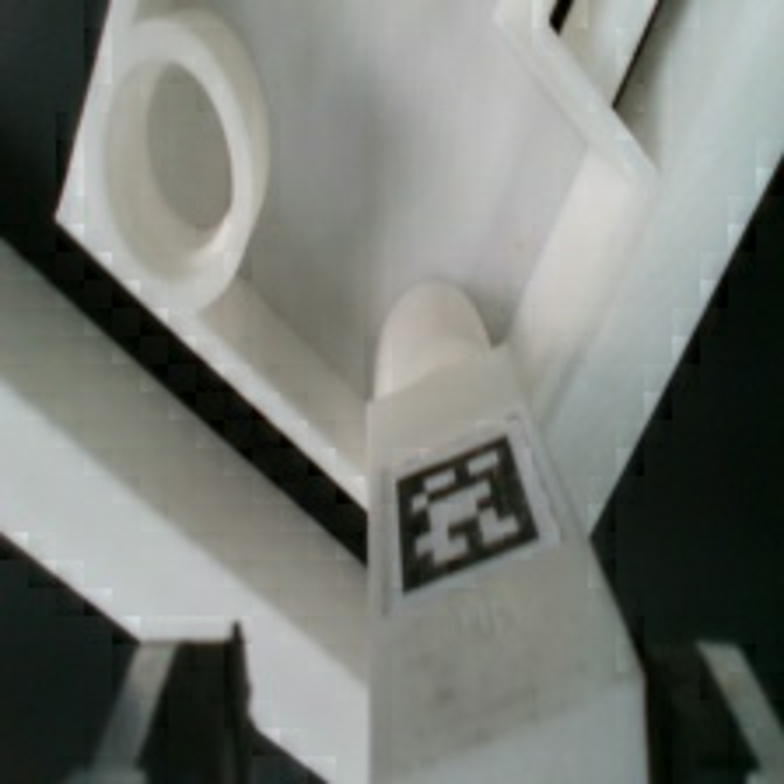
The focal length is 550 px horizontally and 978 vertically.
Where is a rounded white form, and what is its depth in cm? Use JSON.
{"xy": [432, 327], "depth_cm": 13.5}
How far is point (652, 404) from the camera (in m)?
0.130
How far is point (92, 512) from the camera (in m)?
0.124
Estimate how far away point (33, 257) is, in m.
0.139
